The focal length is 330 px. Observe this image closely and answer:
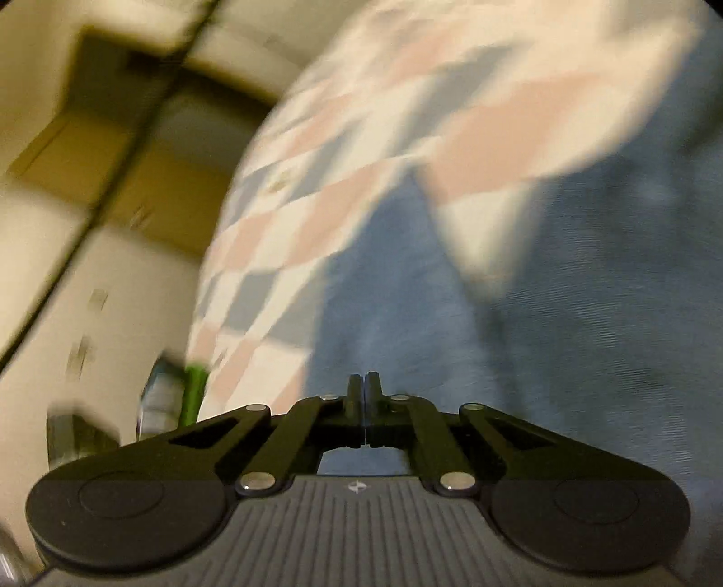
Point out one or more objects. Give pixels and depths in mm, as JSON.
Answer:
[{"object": "cardboard box", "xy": [149, 180], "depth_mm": 1850}, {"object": "blue denim", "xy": [519, 339], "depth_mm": 150}, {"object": "green-topped bottle", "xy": [190, 398], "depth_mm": 631}]

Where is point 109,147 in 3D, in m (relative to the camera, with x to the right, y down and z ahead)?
(-2.060, -1.331, 2.036)

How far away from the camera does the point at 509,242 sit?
0.175 metres

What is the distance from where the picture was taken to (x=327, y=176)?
18.55 inches

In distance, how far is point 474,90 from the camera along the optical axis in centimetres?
25.8

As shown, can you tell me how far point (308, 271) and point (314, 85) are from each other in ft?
2.355

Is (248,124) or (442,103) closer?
(442,103)

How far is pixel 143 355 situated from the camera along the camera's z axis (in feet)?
4.980

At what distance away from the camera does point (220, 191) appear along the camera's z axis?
7.237ft

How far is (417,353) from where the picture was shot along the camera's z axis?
0.676 feet

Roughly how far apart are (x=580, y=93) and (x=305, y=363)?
325mm

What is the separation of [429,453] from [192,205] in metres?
2.344

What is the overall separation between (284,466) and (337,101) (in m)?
0.666

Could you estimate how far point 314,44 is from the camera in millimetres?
1625

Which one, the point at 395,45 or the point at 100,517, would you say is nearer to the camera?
the point at 100,517

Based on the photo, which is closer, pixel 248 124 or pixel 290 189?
pixel 290 189

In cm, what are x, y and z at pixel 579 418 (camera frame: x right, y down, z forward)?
(9.4, 4.7, 11.3)

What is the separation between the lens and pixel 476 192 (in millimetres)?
211
